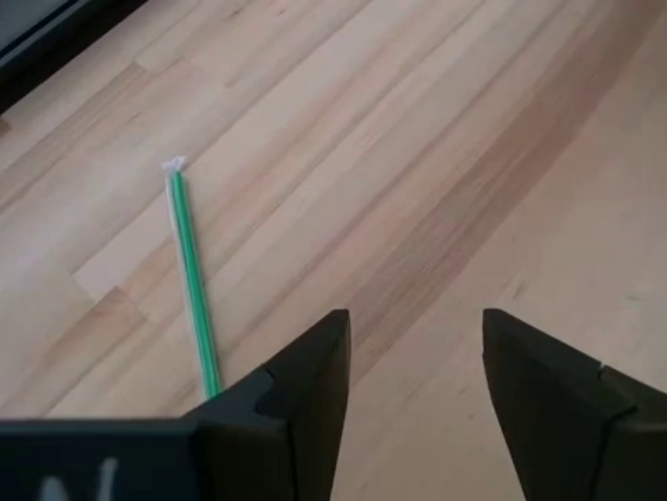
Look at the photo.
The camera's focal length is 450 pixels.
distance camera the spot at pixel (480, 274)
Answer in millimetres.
181 mm or so.
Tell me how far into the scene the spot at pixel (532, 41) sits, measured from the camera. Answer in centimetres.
Looks like 22.5 cm.
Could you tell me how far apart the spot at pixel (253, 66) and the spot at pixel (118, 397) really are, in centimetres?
~18.1 cm
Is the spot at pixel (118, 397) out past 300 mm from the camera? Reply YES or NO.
NO
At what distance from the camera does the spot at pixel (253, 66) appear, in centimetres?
Depth: 25.7 cm.
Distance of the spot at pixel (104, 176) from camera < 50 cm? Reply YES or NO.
YES
